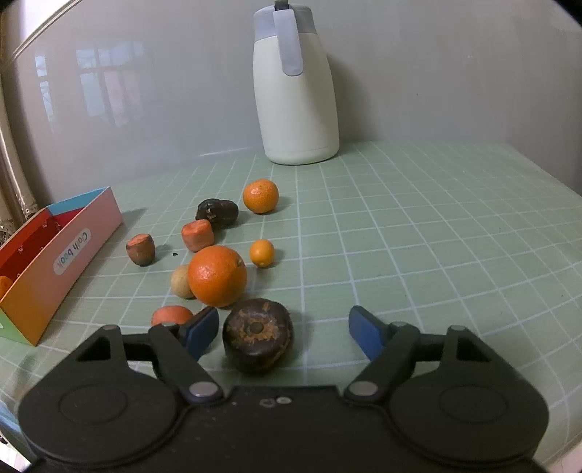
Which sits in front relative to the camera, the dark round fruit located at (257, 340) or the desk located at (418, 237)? the dark round fruit
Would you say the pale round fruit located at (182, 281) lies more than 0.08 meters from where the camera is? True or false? true
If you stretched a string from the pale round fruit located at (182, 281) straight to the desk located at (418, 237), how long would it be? They're about 0.196 meters apart.
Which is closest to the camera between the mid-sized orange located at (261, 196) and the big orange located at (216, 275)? The big orange is nearer.
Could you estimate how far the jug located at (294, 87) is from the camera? 0.330 meters.
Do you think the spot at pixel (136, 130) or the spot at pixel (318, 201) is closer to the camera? Looks like the spot at pixel (318, 201).
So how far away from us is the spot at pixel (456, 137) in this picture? Looks like 0.455 meters.
